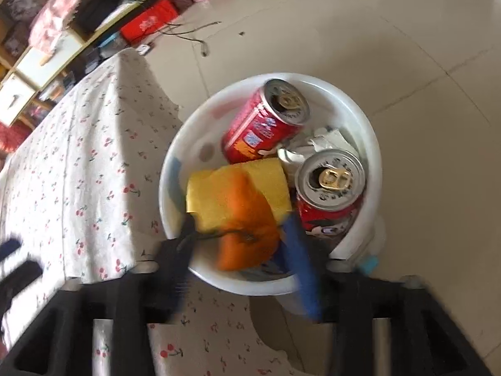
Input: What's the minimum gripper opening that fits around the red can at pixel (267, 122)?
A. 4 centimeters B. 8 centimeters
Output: A. 4 centimeters
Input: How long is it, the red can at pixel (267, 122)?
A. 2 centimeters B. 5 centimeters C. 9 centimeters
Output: C. 9 centimeters
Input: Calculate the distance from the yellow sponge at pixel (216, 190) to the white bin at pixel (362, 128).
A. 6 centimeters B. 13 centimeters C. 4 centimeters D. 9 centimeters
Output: B. 13 centimeters
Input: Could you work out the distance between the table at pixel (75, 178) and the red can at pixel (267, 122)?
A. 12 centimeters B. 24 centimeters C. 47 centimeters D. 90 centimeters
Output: B. 24 centimeters
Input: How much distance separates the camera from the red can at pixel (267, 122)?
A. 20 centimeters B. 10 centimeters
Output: A. 20 centimeters
